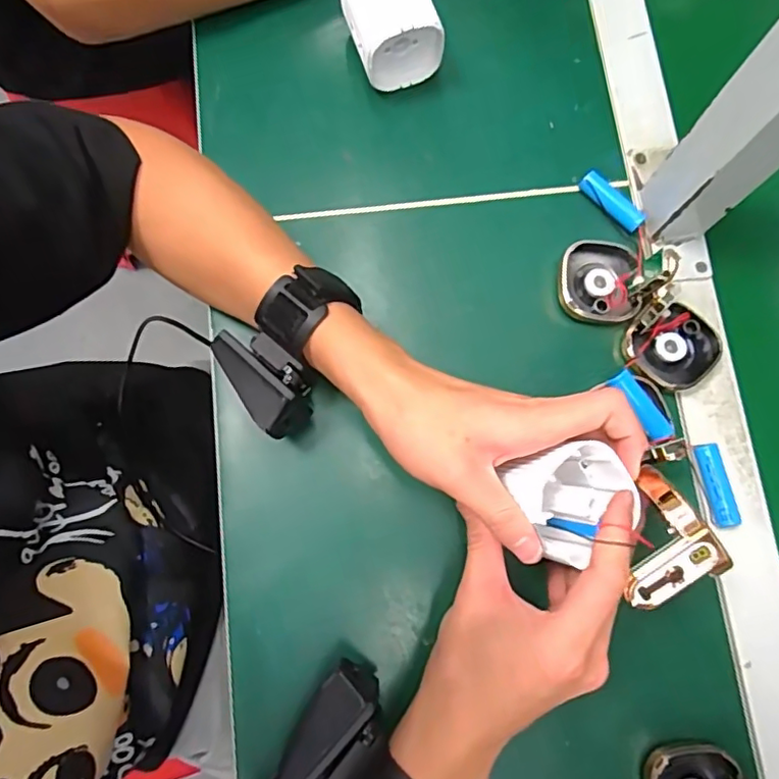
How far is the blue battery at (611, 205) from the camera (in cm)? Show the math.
Endpoints: (583, 177), (641, 226)
Actual span ≈ 5.2 cm
Span in pixels = √((641 − 583)² + (226 − 177)²) = 76 px
Focal length ≈ 590 px
Depth = focal length × actual span ÷ span in pixels = 590 × 5.2 ÷ 76 = 40.4 cm
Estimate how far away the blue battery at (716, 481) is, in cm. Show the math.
Endpoints: (703, 444), (729, 529)
Actual span ≈ 5.5 cm
Span in pixels = √((729 − 703)² + (529 − 444)²) = 89 px
Depth = focal length × actual span ÷ span in pixels = 590 × 5.5 ÷ 89 = 36.5 cm
